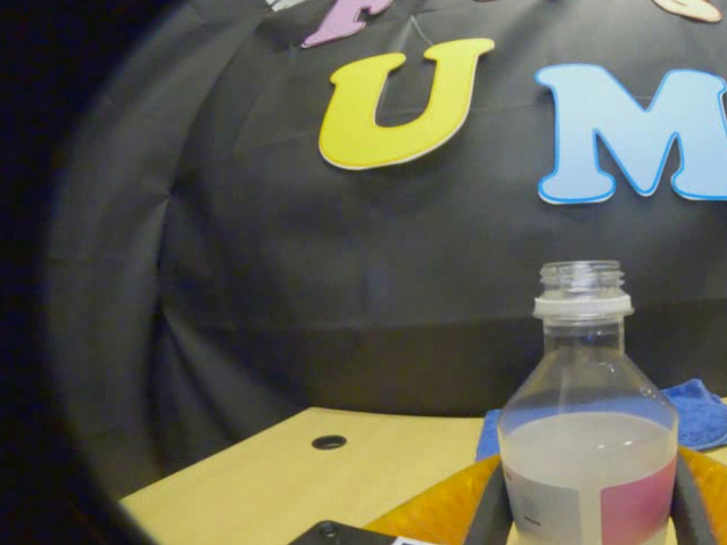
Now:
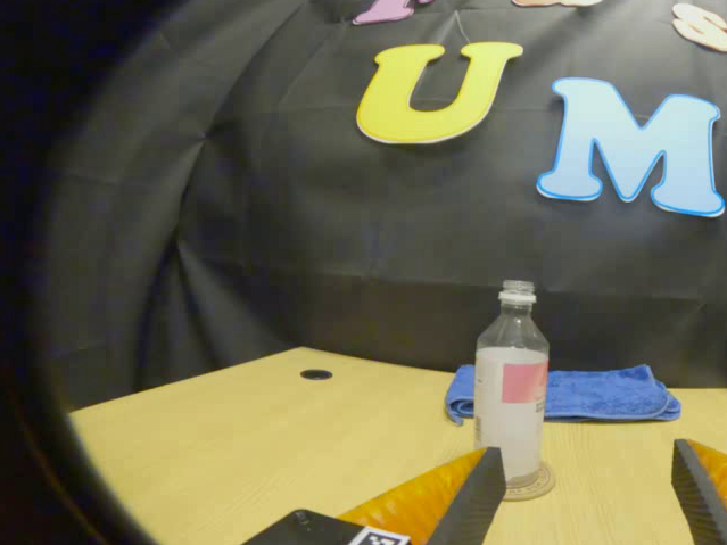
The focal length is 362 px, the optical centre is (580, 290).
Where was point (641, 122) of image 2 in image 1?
[643, 104]
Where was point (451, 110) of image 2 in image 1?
[424, 121]
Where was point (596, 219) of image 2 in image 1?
[614, 220]
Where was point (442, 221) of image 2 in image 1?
[436, 248]
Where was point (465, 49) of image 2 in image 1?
[429, 52]
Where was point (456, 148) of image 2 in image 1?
[438, 163]
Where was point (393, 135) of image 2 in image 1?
[363, 160]
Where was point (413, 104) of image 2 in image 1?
[380, 120]
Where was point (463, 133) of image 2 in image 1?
[443, 144]
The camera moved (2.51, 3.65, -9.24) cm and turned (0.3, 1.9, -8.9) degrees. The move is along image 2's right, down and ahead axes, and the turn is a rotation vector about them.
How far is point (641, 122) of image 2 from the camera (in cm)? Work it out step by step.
In image 1: (643, 104)
Lens distortion: too large to triangulate
Depth by eye: about 67.1 cm
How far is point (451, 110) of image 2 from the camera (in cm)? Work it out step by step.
In image 1: (424, 121)
Lens distortion: too large to triangulate
Depth by eye: about 61.5 cm
